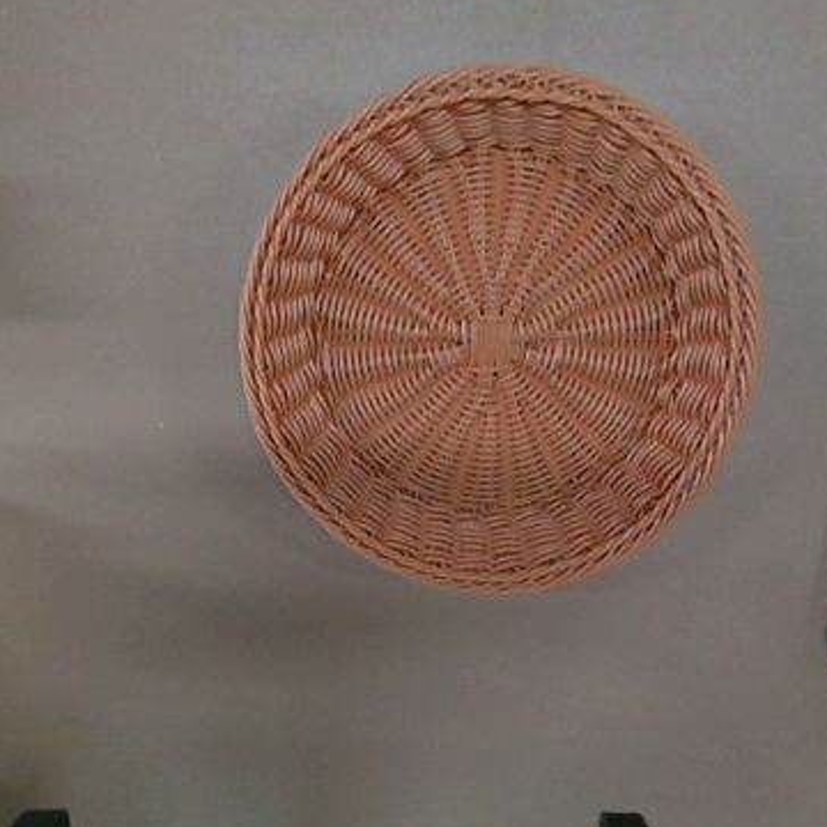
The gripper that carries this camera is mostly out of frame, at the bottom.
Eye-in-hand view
What forward distance along the gripper's pointing direction separates the fingertips from the basket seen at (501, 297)? Report lengths in centimetres. A rough figure will do. around 40 centimetres
Lateral offset direction of the basket relative to the TCP: left or right? right
you need to point at the basket - up or down in your camera picture? up
